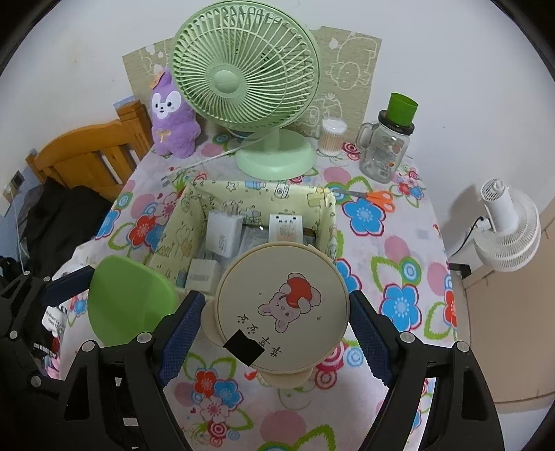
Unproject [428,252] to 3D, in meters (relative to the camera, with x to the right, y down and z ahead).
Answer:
(0.281, 0.028, 0.319)

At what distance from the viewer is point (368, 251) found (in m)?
0.323

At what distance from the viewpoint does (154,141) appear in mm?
421

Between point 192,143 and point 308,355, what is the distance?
49.3 cm

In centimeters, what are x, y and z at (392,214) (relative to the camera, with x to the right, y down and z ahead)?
(22.1, -4.3, 36.3)

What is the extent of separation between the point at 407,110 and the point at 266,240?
322mm

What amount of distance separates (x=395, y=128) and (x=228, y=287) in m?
0.365

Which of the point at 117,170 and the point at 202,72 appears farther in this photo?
the point at 117,170

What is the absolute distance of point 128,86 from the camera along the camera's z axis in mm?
360

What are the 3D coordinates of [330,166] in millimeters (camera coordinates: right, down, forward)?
(115, -152, 429)

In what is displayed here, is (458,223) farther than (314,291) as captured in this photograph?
Yes

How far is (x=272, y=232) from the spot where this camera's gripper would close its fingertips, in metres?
0.149

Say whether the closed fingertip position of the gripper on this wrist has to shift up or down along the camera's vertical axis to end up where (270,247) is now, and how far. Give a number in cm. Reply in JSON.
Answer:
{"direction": "up", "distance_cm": 3.1}

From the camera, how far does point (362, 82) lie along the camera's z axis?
0.346m

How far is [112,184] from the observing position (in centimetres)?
67.0

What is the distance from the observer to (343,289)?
0.365ft

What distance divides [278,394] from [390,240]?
0.297 meters

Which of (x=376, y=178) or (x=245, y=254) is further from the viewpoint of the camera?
(x=376, y=178)

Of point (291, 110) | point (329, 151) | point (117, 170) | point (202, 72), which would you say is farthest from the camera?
point (117, 170)

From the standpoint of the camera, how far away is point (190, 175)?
1.386 feet

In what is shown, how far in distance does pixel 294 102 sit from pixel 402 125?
204 millimetres

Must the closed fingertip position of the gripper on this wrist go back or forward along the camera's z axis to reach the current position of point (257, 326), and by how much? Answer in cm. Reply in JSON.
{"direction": "back", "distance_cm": 2.5}

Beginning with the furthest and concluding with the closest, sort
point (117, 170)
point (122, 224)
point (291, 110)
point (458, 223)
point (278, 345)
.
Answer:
point (458, 223) → point (117, 170) → point (122, 224) → point (291, 110) → point (278, 345)

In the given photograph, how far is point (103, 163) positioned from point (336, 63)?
83.7cm

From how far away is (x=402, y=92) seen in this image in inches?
13.31

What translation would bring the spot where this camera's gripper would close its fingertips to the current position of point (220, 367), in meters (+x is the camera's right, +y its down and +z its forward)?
(-0.074, 0.134, 0.107)

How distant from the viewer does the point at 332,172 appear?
0.417 m
